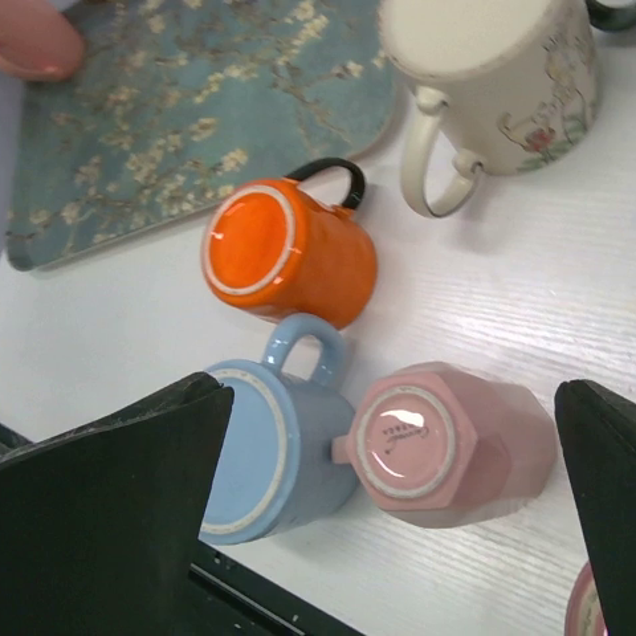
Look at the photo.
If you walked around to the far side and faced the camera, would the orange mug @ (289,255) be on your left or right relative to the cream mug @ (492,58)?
right

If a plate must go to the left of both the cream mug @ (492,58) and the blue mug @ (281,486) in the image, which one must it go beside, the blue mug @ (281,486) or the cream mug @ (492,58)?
the blue mug

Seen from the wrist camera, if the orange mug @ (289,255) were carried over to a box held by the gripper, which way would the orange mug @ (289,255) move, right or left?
right

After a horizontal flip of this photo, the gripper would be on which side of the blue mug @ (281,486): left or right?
left

